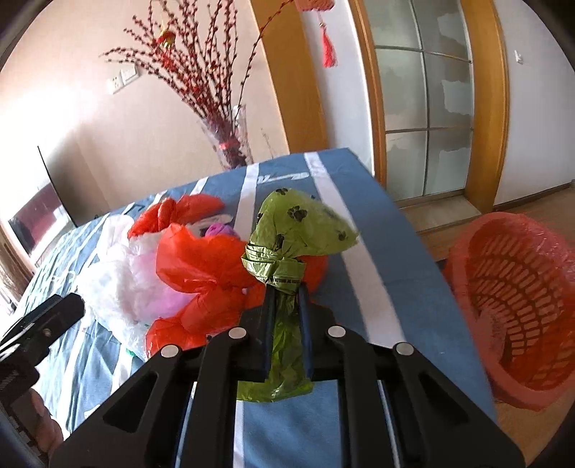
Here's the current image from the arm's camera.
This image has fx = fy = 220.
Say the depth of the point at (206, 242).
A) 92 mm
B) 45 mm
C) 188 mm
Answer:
C
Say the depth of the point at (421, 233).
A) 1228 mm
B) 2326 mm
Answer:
A
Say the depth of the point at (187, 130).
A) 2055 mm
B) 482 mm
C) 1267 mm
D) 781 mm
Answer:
D
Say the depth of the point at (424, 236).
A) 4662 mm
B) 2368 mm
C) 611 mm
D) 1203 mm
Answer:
D
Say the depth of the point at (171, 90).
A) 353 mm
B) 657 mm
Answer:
B
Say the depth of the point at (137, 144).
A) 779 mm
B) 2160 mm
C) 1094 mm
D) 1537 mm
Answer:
A
